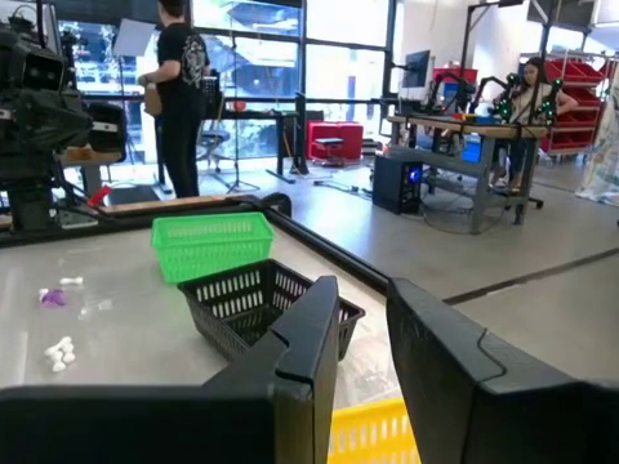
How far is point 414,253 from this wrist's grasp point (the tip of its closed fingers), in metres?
2.870

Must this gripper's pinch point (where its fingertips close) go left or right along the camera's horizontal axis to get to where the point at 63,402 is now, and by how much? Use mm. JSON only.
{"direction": "left", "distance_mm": 37}

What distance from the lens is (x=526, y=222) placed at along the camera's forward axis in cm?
362.0

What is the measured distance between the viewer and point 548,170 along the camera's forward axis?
202.76 inches

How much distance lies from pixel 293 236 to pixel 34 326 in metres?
0.381

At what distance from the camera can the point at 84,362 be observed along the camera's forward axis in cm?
37.9

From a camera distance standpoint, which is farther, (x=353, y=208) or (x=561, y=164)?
(x=561, y=164)

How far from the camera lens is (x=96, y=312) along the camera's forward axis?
0.460m

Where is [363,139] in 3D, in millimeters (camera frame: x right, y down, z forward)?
(686, -1171, 5281)

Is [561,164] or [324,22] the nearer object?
[324,22]

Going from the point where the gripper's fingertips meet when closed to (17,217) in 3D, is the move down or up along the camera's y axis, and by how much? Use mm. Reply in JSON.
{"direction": "up", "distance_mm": 40}

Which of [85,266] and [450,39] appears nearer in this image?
[85,266]

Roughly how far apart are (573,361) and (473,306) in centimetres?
54.4

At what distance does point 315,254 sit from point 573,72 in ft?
13.318

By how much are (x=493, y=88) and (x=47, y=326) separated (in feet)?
12.190

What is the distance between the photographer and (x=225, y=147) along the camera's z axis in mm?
4697

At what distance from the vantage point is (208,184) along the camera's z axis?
417.1cm

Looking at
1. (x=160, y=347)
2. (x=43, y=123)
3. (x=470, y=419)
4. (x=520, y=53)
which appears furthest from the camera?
(x=520, y=53)

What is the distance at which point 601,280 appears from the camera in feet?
8.351

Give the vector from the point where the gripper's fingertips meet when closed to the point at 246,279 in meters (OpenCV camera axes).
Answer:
(-0.083, 0.033, 0.347)

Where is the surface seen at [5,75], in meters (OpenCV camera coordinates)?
(-0.366, -0.190, 0.521)

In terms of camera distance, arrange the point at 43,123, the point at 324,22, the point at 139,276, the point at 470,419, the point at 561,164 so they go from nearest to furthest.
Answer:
1. the point at 470,419
2. the point at 43,123
3. the point at 139,276
4. the point at 324,22
5. the point at 561,164

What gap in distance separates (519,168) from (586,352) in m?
1.954

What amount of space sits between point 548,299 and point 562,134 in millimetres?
2330

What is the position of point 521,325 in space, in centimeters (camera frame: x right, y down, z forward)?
(105.9, 46.5, 202.7)

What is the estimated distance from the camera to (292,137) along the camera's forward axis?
191.99 inches

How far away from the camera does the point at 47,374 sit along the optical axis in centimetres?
36.3
